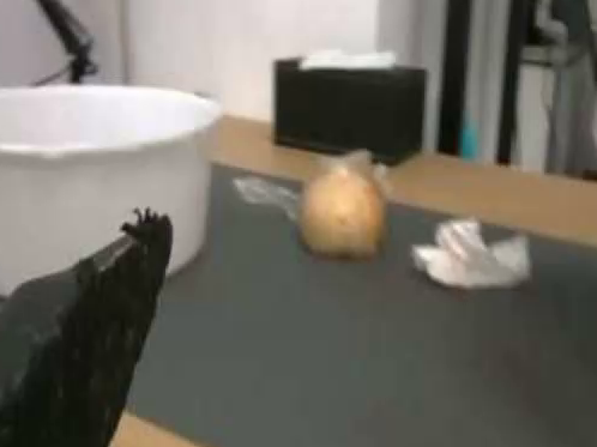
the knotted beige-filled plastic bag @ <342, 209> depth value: 51.7 cm
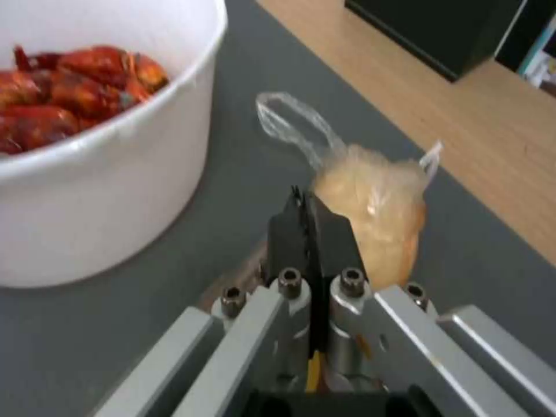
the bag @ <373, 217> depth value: 16.7 cm
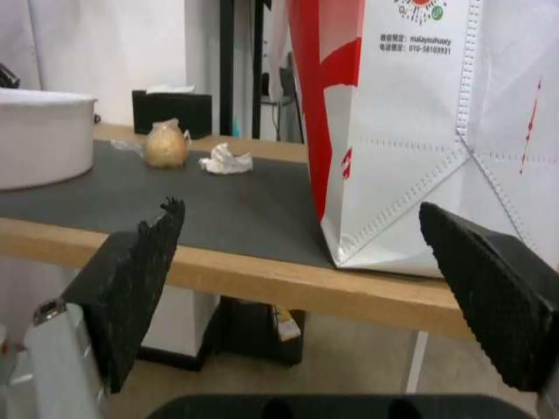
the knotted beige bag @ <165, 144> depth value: 53.2 cm
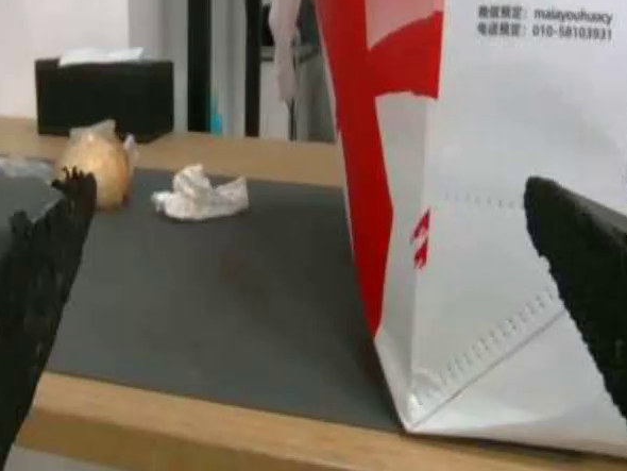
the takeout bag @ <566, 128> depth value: 24.6 cm
